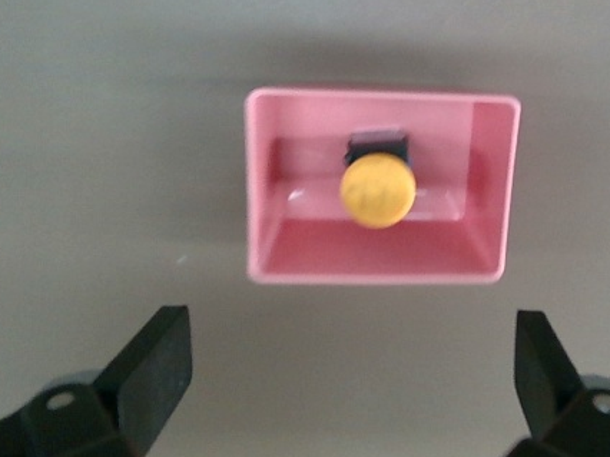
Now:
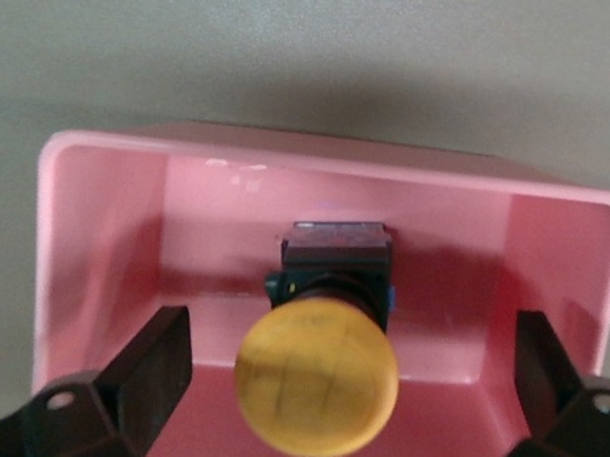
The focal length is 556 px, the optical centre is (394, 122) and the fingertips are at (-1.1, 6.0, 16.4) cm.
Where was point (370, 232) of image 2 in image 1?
[393, 134]
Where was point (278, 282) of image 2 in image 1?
[351, 155]
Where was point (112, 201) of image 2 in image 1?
[265, 126]
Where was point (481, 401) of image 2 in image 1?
[466, 227]
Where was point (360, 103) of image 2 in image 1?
[382, 63]
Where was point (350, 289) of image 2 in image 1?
[388, 152]
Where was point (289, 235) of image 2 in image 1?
[351, 138]
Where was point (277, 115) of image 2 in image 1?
[338, 73]
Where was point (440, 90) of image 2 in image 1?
[426, 51]
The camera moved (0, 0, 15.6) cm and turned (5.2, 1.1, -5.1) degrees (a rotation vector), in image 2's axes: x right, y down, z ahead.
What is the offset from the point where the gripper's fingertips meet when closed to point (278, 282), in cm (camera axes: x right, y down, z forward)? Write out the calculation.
Same point in image 1: (351, 155)
Lens distortion: small
Corrected for the turn = (351, 155) rotated by (-5.2, -1.1, 5.1) degrees = (335, 202)
Parallax in y = 202 − 282 = -80 px
Pixels from centre = 202 − 122 = 80 px
Depth = (focal length × move down − pixels from centre × move ahead) / parallax = (556 × 0 − 80 × 15.6) / (-80) = (0 − 1248) / (-80) = -1248 / (-80) = 15.6 cm
Right of the camera = (x − centre x) × depth / focal length = (278 − 394) × 15.6 / 556 = -3.3 cm
Down from the camera = (y − centre y) × depth / focal length = (282 − 122) × 15.6 / 556 = 4.5 cm
From the fingertips = (right, down, depth) − fingertips = (-3.3, 4.5, 15.6) − (-1.1, 6.0, 16.4) = (-2.2, -1.5, -0.8) cm
Would the fingertips close on that exact spot? maybe
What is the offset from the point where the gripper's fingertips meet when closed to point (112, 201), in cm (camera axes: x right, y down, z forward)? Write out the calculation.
Same point in image 1: (265, 126)
Lens distortion: small
Corrected for the turn = (265, 126) rotated by (-5.2, -1.1, 5.1) degrees = (251, 165)
Parallax in x = 251 − 112 = 139 px
Pixels from centre = 251 − 394 = -143 px
Depth = (focal length × move right − pixels from centre × move ahead) / parallax = (556 × 0 − (-143) × 15.6) / 139 = (0 − (-2230.8)) / 139 = 2230.8 / 139 = 16.0 cm
Right of the camera = (x − centre x) × depth / focal length = (112 − 394) × 16.0 / 556 = -8.1 cm
Down from the camera = (y − centre y) × depth / focal length = (201 − 122) × 16.0 / 556 = 2.3 cm
From the fingertips = (right, down, depth) − fingertips = (-8.1, 2.3, 16.0) − (-1.1, 6.0, 16.4) = (-7.0, -3.7, -0.4) cm
Would the fingertips close on that exact spot? no
